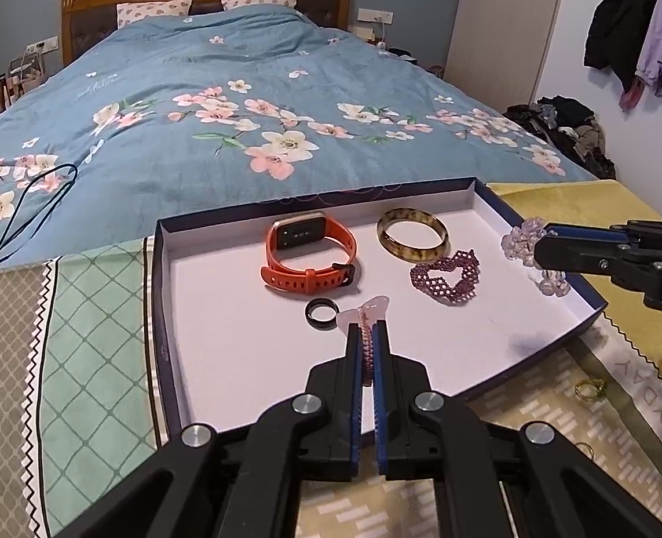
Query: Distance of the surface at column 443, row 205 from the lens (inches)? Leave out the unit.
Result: 13.1
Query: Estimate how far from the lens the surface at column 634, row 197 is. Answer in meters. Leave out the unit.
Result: 0.429
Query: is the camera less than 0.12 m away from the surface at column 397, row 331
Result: No.
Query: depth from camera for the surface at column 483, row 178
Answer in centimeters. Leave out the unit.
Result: 57.3
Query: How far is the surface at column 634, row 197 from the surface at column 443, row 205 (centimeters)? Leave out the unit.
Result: 41.2
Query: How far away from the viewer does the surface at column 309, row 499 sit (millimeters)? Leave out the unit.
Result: 150
